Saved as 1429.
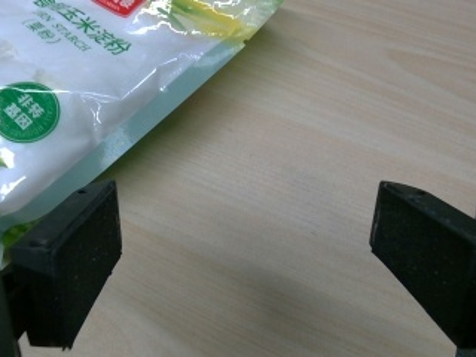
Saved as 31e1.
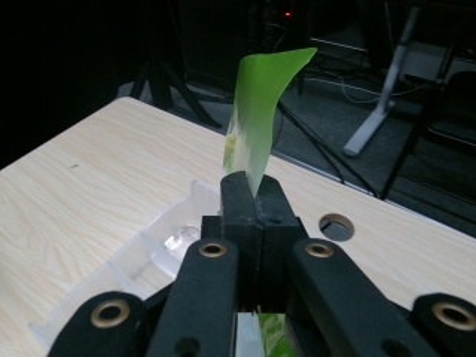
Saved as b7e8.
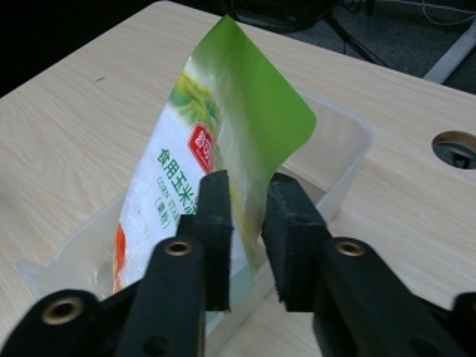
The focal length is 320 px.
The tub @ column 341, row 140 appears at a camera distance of 26 centimeters.
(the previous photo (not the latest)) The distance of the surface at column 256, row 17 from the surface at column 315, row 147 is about 73 centimeters.
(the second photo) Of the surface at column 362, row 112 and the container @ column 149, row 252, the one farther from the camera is the surface at column 362, row 112.
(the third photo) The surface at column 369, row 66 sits 42 centimeters from the camera.
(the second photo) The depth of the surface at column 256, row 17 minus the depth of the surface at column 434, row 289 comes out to 123 centimeters.
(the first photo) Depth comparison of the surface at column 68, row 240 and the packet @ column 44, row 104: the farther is the packet @ column 44, row 104.
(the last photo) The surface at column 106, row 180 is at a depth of 35 centimeters.
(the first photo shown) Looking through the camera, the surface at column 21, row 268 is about 6 centimeters away.
